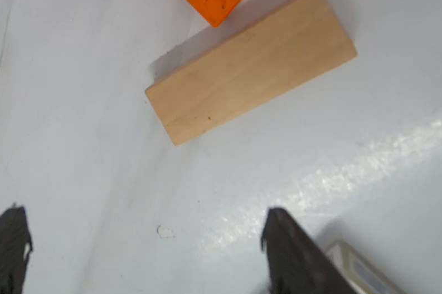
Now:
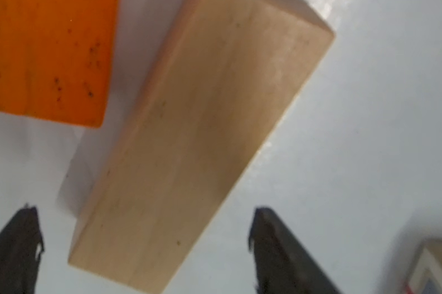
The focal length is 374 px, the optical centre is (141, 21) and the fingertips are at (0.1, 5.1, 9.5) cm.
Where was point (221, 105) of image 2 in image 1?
[281, 54]
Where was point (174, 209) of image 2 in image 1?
[220, 97]
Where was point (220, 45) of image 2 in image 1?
[299, 22]
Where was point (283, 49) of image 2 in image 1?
[328, 43]
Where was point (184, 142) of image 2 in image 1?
[251, 62]
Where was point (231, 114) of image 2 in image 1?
[283, 62]
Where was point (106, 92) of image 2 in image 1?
[229, 12]
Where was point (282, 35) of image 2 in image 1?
[332, 36]
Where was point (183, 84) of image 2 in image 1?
[270, 31]
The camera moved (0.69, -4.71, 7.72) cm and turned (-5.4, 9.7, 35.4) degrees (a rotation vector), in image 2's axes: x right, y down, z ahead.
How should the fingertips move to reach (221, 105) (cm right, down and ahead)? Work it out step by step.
Same point in image 1: (281, 54)
Lens distortion: small
With the camera's turn undone = (281, 54) rotated by (5.4, -9.7, -35.4) degrees = (200, -45)
Disparity in y = -45 - 105 = -150 px
Pixels from centre = -45 - 21 = -66 px
Depth = (focal length × move down - pixels from centre × move ahead) / disparity = (374 × (-4.71) - (-66) × 7.72) / (-150) = (-1761.54 - (-509.52)) / (-150) = -1252.02 / (-150) = 8.3 cm
Right of the camera = (x - centre x) × depth / focal length = (221 - 141) × 8.3 / 374 = 1.8 cm
Down from the camera = (y - centre y) × depth / focal length = (105 - 21) × 8.3 / 374 = 1.9 cm
From the fingertips = (right, down, depth) - fingertips = (1.8, 1.9, 8.3) - (0.1, 5.1, 9.5) = (1.7, -3.2, -1.2) cm
Is that point where the fingertips would close? no
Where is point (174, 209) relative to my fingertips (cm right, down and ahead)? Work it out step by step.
Same point in image 1: (220, 97)
Lens distortion: small
With the camera's turn undone = (220, 97) rotated by (5.4, -9.7, -35.4) degrees = (177, 23)
Disparity in y = 23 - 209 = -186 px
Pixels from centre = 23 - 21 = 2 px
Depth = (focal length × move down - pixels from centre × move ahead) / disparity = (374 × (-4.71) - 2 × 7.72) / (-186) = (-1761.54 - 15.44) / (-186) = -1776.98 / (-186) = 9.6 cm
Right of the camera ≈ 0.8 cm
Down from the camera ≈ 4.5 cm
From the fingertips = (right, down, depth) - fingertips = (0.8, 4.5, 9.6) - (0.1, 5.1, 9.5) = (0.7, -0.6, 0.1) cm
Is that point where the fingertips would close? yes
